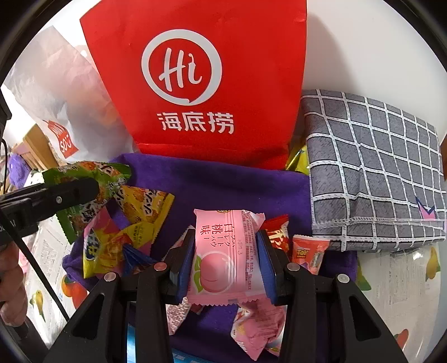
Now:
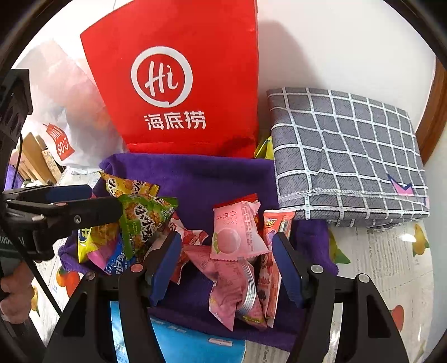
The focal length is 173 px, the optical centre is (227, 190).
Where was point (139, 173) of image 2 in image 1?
[151, 177]
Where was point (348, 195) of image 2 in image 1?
[382, 223]
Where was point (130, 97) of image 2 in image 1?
[141, 91]
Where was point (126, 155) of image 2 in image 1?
[136, 155]
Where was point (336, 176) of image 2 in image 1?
[372, 201]
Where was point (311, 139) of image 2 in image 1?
[350, 155]
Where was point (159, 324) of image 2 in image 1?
[179, 359]
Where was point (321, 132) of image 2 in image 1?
[358, 146]
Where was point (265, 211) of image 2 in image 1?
[296, 236]
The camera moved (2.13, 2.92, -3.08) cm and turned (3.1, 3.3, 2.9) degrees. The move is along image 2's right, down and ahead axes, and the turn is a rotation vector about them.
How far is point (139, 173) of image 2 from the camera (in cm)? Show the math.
In image 1: (151, 177)
Lens distortion: too large to triangulate
Depth by eye ≈ 26.8 cm
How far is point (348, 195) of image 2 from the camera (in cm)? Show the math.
In image 1: (382, 223)
Lens distortion: too large to triangulate
Depth by eye ≈ 16.8 cm
